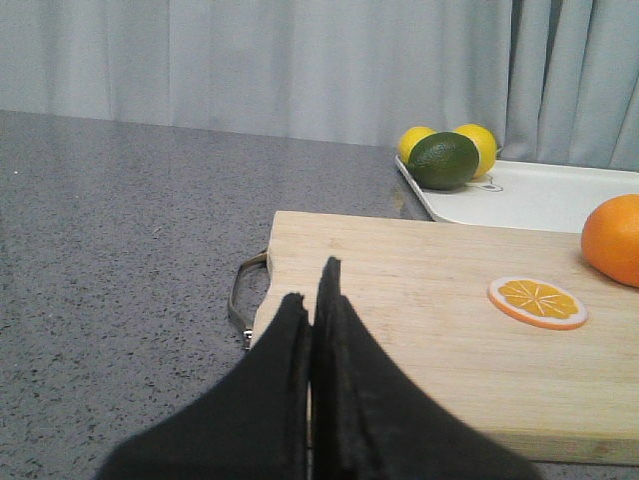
Is the flat orange slice at pixel (538, 303) nearer the camera than the white tray at pixel (539, 195), or is it the reverse? Answer: The flat orange slice
Is point (110, 393) nearer the camera than point (26, 247), or is it the reverse? Answer: Point (110, 393)
Is point (150, 369) nearer the camera than the round orange at pixel (614, 241), or is it the reverse? Answer: Point (150, 369)
